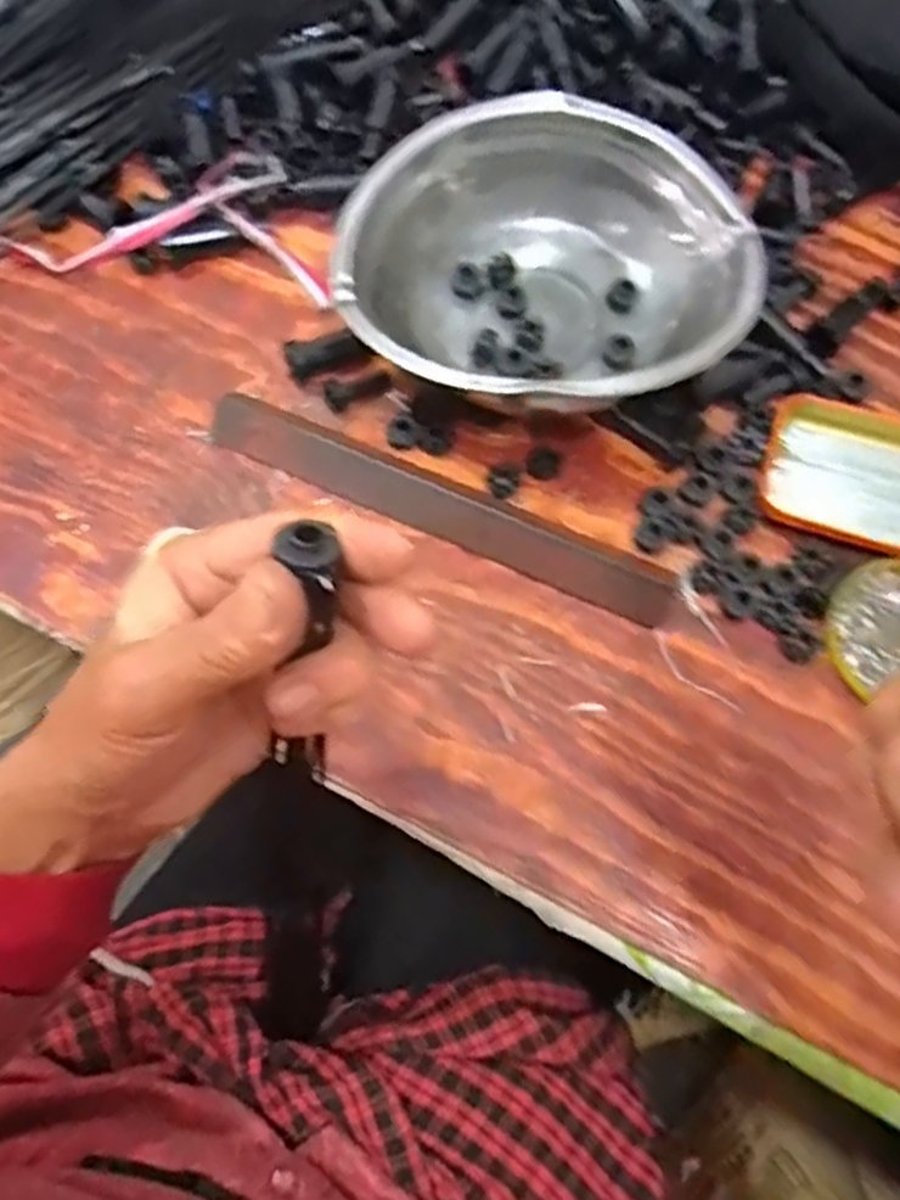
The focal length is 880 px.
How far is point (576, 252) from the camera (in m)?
0.435
